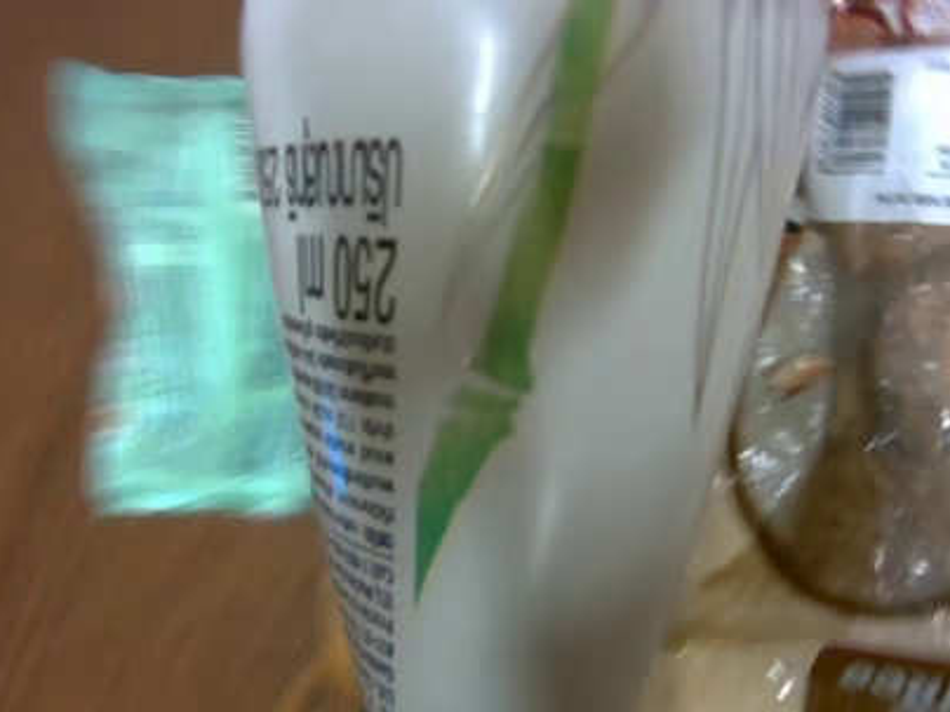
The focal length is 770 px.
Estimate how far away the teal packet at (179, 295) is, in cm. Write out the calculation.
Real size: about 12.5 cm
Edges: (158, 78), (201, 508)
Apparent size = sqrt((201 - 158)^2 + (508 - 78)^2) = 432 px
Depth = focal length * real size / apparent size = 770 * 12.5 / 432 = 22.3 cm
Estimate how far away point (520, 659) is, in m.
0.063
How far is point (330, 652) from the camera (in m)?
0.251
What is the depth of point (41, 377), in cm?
25.6
